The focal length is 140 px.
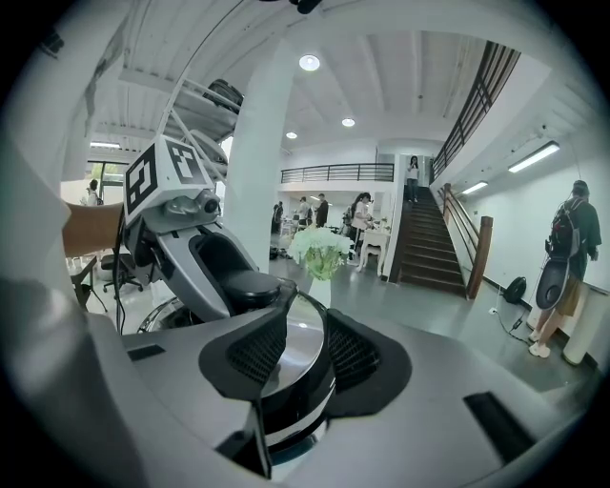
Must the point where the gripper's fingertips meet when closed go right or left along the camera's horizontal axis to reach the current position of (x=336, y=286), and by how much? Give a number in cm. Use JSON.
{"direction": "right", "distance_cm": 45.7}

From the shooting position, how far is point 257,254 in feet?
3.071

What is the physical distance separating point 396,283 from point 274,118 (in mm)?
2619

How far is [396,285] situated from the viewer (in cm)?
202.0

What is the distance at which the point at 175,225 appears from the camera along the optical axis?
10.9 cm

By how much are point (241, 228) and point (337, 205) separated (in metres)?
6.388

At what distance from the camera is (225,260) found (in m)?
0.173

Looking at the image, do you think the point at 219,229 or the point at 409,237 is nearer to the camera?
the point at 219,229

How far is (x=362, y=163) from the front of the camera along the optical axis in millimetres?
6087

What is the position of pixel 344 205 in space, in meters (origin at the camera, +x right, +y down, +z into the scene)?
(1.792, -1.576, 6.601)

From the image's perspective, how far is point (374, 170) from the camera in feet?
19.256

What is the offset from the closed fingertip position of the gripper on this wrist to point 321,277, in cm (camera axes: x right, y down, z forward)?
(4.9, 5.4, 28.1)

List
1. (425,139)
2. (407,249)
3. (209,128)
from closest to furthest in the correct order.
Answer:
(209,128), (407,249), (425,139)

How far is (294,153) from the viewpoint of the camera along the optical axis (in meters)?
7.357

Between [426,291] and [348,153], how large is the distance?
264.24 inches

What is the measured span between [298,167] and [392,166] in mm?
4636

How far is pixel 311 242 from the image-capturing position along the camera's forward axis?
0.341 m

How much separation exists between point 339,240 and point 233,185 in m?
0.759

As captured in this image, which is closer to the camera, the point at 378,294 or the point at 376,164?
the point at 378,294

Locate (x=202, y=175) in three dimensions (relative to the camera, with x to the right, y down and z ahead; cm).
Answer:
(-12.4, -7.5, 14.3)

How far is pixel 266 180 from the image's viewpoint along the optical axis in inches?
34.71

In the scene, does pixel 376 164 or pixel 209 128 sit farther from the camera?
pixel 376 164

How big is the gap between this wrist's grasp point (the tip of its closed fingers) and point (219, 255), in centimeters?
12.8

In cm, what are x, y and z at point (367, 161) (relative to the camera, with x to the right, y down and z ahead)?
(285.7, -363.0, 602.8)

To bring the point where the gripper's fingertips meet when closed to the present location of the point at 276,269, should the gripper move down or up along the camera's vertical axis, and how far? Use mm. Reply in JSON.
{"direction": "down", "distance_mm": 492}

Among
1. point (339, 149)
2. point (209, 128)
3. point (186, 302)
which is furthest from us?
point (339, 149)

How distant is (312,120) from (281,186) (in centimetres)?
373.5
